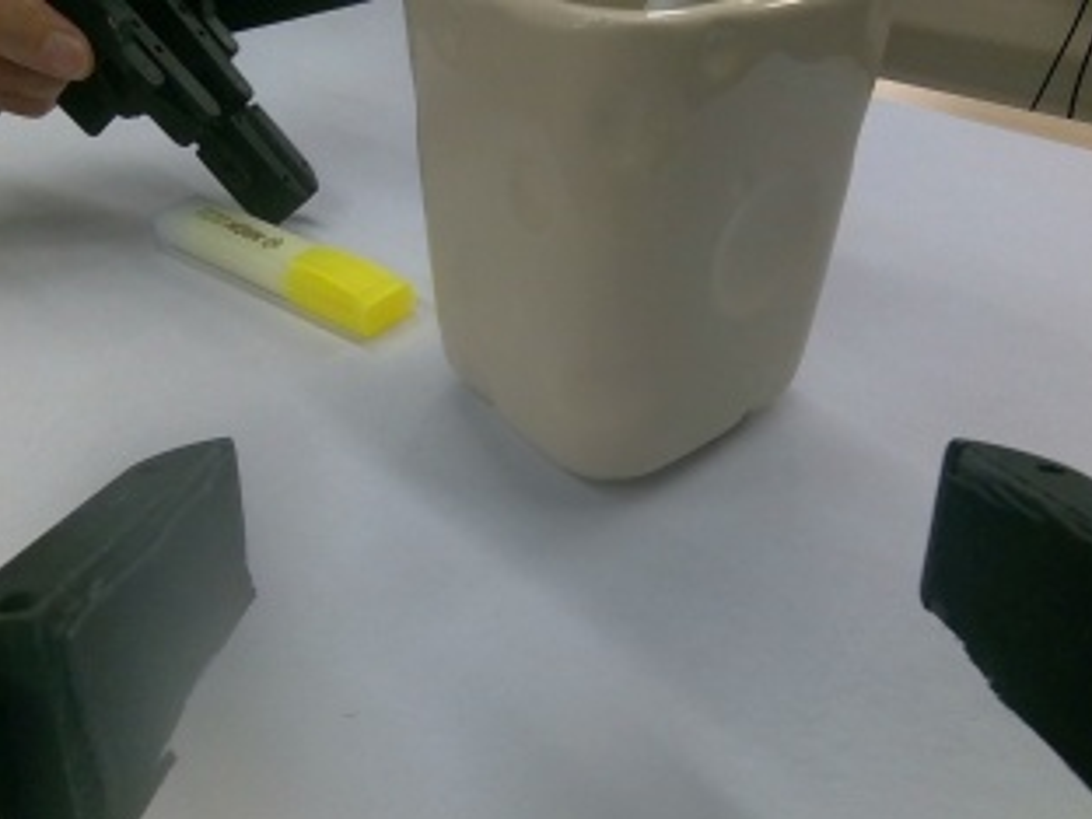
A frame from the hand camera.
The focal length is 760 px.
[request] distance from camera to the yellow marker?
Options: 241 mm | 2367 mm | 1105 mm | 516 mm
[reply] 241 mm
[request] Give me the width of the yellow marker, please.
[reply] 21 mm
[request] How far apart, point to point, are the yellow marker located at (348, 288) and the cup located at (642, 127)?
Options: 91 mm | 304 mm | 203 mm | 136 mm
[reply] 136 mm
